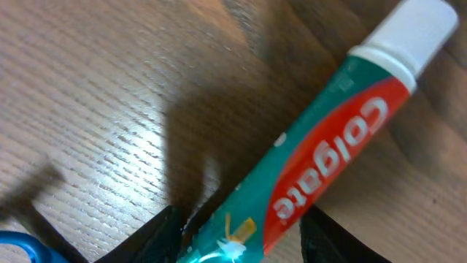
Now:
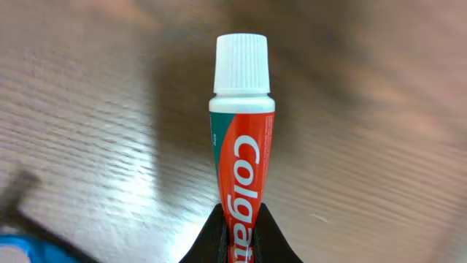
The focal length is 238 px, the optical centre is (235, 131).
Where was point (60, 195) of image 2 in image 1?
[81, 200]
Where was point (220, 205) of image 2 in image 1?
on the gripper
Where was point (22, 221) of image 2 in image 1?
[33, 218]
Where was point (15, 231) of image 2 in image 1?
[23, 227]
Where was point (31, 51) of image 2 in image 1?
[91, 32]
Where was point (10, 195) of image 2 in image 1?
[27, 187]
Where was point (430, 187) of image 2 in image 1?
out of view
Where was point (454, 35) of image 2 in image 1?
out of view
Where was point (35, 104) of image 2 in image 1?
[80, 93]
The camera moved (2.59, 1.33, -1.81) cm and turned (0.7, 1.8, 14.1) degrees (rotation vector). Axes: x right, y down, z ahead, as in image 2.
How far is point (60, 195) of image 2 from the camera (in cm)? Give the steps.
Same point in image 1: (81, 200)
Lens distortion: small
Without the rotation = (81, 200) rotated by (-0.7, -1.8, -14.1) degrees = (92, 242)
Shift in y = 242 - 195 = 47 px
Pixels from centre = 242 - 131 = 111 px
Depth = (focal length × move down - pixels from centre × move ahead) / shift = (238 × 1.33 - 111 × (-1.81)) / 47 = (316.54 - (-200.91)) / 47 = 517.45 / 47 = 11.0 cm
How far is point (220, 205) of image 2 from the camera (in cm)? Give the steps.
Same point in image 1: it moves with the camera, so can't triangulate
Estimated depth ≈ 9.2 cm
